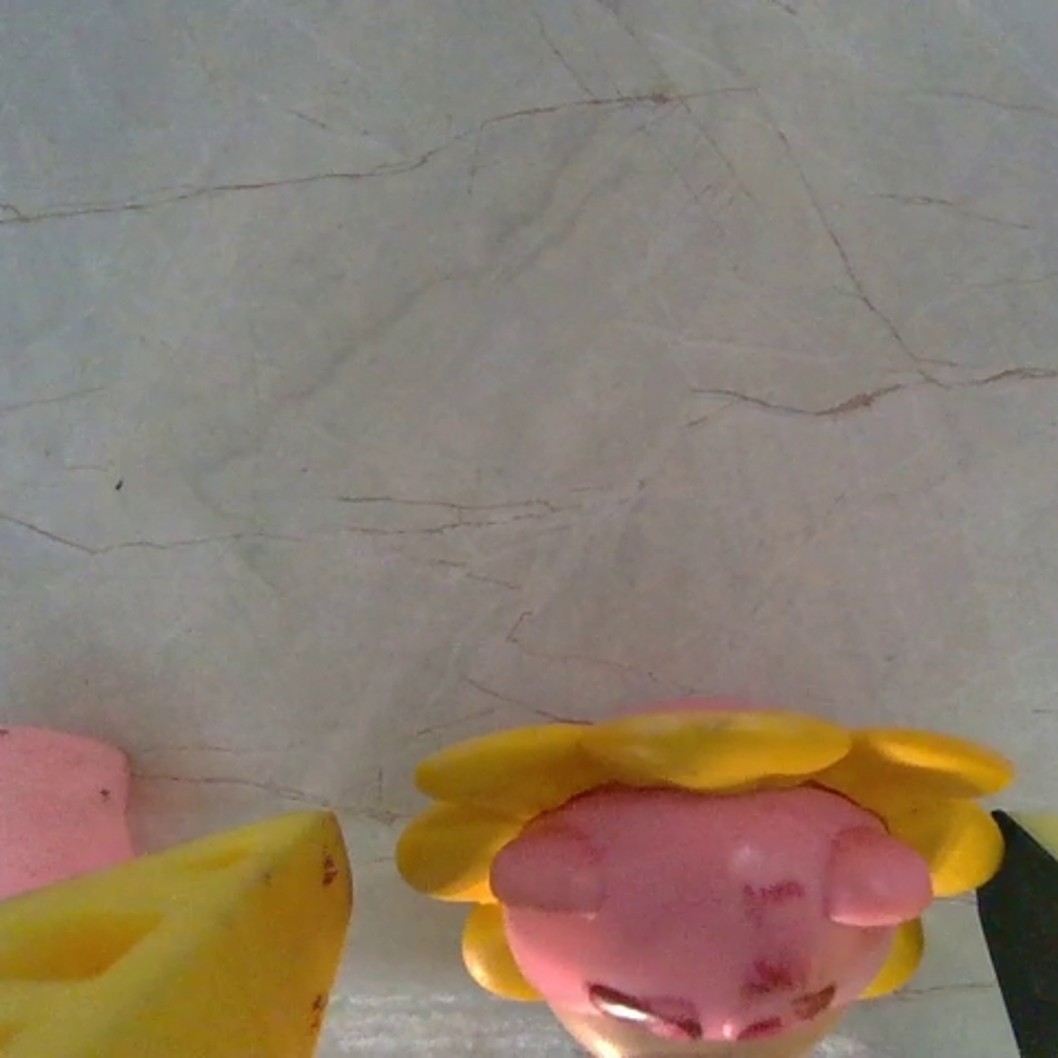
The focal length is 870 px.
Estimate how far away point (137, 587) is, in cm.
12.3
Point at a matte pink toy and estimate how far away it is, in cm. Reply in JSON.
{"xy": [42, 794], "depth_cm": 10.4}
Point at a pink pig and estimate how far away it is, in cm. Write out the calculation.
Pixel: (679, 915)
Endpoints: (505, 920), (907, 920)
Span in pixels = 907 - 505 = 402 px
Actual span ≈ 3.5 cm
Depth = focal length * actual span / span in pixels = 870 * 3.5 / 402 = 7.6 cm
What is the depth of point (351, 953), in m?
0.119
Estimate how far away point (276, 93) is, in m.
0.128
